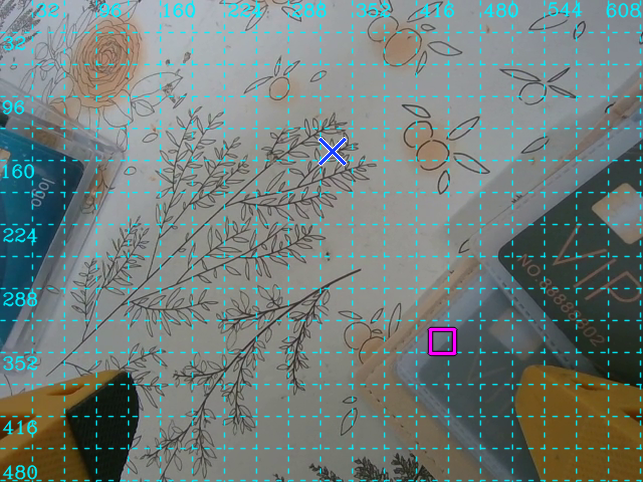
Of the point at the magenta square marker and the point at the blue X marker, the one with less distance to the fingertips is the point at the magenta square marker.
